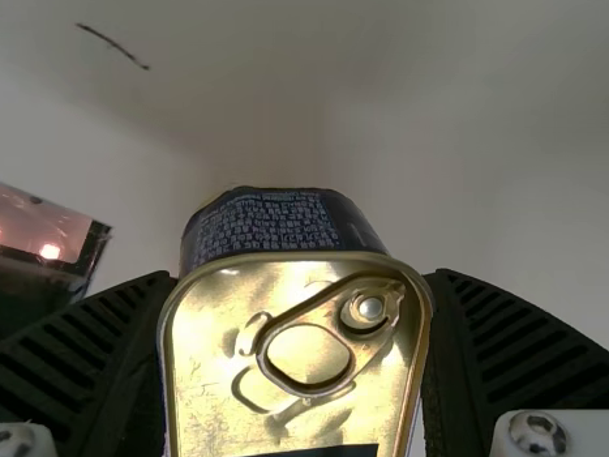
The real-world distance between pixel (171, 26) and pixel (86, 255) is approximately 8 cm.
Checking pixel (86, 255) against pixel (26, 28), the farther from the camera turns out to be pixel (86, 255).
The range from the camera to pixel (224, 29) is 16 cm.
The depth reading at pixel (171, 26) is 16 cm.
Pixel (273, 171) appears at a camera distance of 18 cm.
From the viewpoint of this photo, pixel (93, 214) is 18 cm away.
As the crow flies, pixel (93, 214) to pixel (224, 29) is 8 cm.
